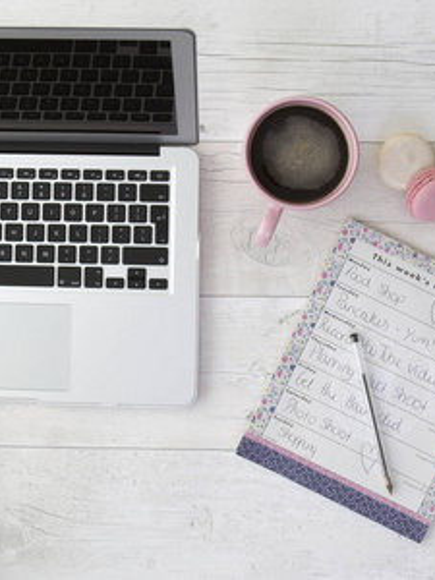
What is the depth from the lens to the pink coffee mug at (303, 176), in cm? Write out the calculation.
Edges: (269, 105), (269, 243)
Physical size across the line of sight ≈ 13.1 cm
Apparent size = 243 - 105 = 138 px
Focal length ≈ 700 px
Distance from the camera = focal length · physical size / apparent size = 700 · 13.1 / 138 = 66.4 cm
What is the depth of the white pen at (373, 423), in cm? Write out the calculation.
Edges: (353, 332), (392, 493)
Physical size across the line of sight ≈ 17.1 cm
Apparent size = √((392 - 353)² + (493 - 332)²) = 166 px
Distance from the camera = focal length · physical size / apparent size = 700 · 17.1 / 166 = 72.1 cm
